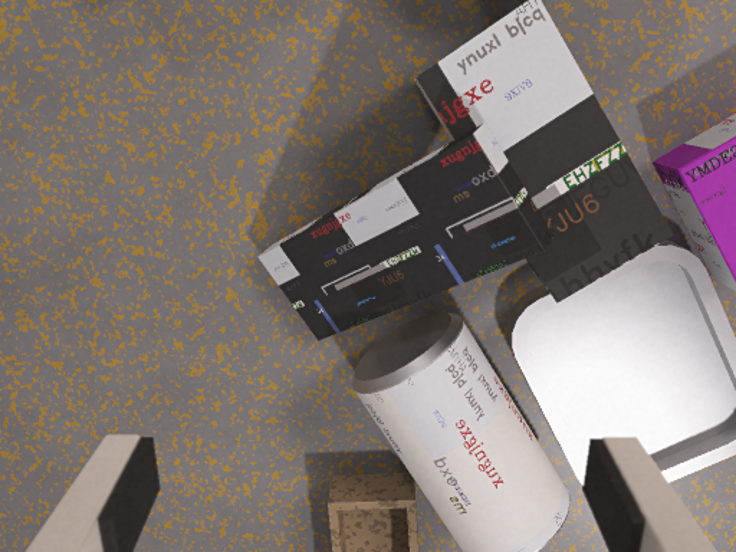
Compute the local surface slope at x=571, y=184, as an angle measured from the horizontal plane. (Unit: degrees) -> 0 deg
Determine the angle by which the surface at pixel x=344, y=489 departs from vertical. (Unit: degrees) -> 0 deg
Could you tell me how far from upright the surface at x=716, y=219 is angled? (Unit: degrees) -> 90 deg
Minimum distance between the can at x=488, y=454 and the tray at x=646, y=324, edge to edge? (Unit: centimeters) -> 1.0 cm
